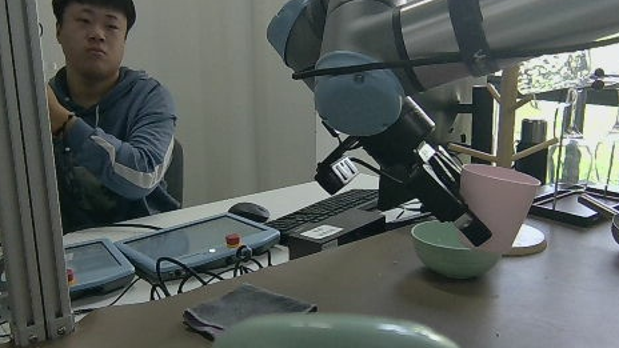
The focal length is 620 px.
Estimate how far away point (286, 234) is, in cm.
133.8
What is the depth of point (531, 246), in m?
0.995
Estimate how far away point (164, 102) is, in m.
1.568
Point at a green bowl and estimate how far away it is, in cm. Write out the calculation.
Pixel: (464, 264)
Endpoints: (413, 226), (482, 274)
Size in pixels = sqrt((482 - 413)**2 + (274 - 226)**2) = 84 px
True size ~ 12.6 cm
Distance = focal length * true size / size in pixels = 620 * 12.6 / 84 = 93.0 cm
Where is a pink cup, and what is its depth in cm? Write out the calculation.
Pixel: (496, 194)
Endpoints: (460, 193), (523, 219)
Size in pixels = sqrt((523 - 460)**2 + (219 - 193)**2) = 68 px
True size ~ 7.0 cm
Distance = focal length * true size / size in pixels = 620 * 7.0 / 68 = 63.8 cm
